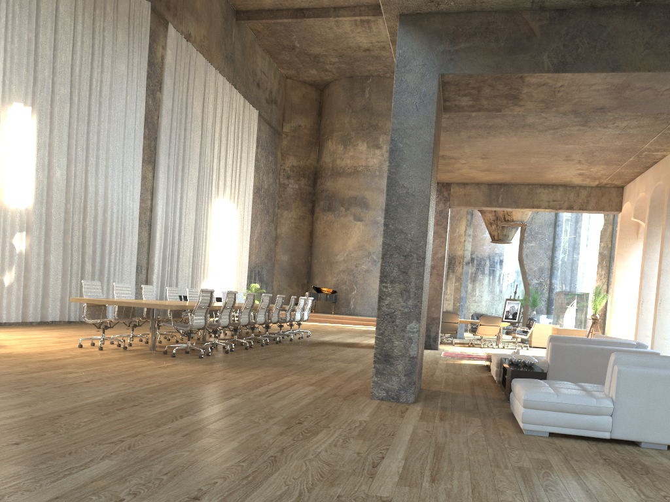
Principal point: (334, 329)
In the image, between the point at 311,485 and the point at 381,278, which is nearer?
the point at 311,485

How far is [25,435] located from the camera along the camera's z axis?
11.8 feet

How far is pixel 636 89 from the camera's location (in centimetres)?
566

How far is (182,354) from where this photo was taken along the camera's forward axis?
874 centimetres

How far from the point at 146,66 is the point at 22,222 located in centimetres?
652

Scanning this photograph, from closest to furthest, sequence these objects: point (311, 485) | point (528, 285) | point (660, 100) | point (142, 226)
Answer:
point (311, 485) → point (660, 100) → point (142, 226) → point (528, 285)

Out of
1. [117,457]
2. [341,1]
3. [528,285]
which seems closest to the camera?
[117,457]

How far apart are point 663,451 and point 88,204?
13084 millimetres

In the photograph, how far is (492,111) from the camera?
6566 millimetres

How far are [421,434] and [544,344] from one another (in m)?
13.8

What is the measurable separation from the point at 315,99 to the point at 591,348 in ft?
80.7

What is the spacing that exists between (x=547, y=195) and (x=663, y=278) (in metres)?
3.76

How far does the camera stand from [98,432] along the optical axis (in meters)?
3.79

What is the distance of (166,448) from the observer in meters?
3.52

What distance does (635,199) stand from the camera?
1146 centimetres

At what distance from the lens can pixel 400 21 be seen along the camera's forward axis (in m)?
5.69

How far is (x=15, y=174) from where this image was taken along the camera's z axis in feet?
37.5

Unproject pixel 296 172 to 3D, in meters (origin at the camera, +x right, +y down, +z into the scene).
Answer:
(-1.89, -7.73, 28.39)

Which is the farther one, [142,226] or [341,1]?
[341,1]

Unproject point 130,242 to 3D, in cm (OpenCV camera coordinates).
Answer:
(-555, -233, 1560)

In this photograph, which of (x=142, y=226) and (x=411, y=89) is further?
(x=142, y=226)

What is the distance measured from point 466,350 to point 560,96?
335 inches

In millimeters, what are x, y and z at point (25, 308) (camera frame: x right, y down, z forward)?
(-6453, -428, 12002)
